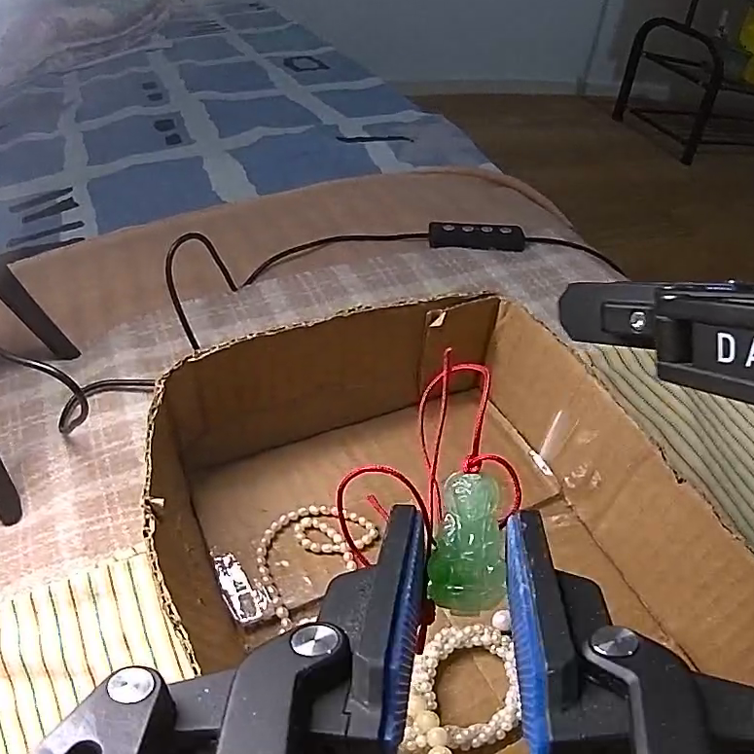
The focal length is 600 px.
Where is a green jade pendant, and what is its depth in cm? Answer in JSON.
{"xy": [467, 574], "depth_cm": 11.9}
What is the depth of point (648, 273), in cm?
111.7
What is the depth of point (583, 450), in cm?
25.8
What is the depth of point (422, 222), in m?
0.443
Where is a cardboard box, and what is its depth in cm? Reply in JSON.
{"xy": [262, 424], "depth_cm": 25.4}
